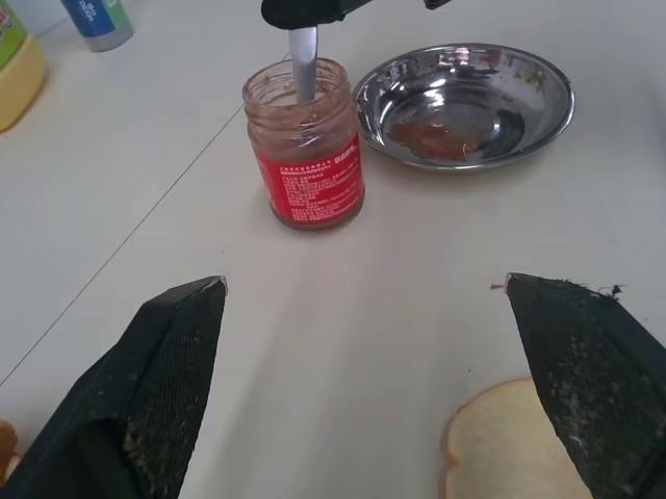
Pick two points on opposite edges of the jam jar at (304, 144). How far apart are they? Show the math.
Real size ≈ 5.3 cm
Opposite edges: (254, 151), (357, 137)
Apparent size = √((357 − 254)² + (151 − 137)²) = 104 px
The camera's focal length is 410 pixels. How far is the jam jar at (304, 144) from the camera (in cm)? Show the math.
Depth = focal length × real size ÷ apparent size = 410 × 5.3 ÷ 104 = 20.9 cm
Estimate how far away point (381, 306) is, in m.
0.205
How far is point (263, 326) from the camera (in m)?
0.208
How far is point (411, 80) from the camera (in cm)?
31.1
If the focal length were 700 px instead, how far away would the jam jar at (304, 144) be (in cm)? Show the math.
Depth = focal length × real size ÷ apparent size = 700 × 5.3 ÷ 104 = 35.7 cm
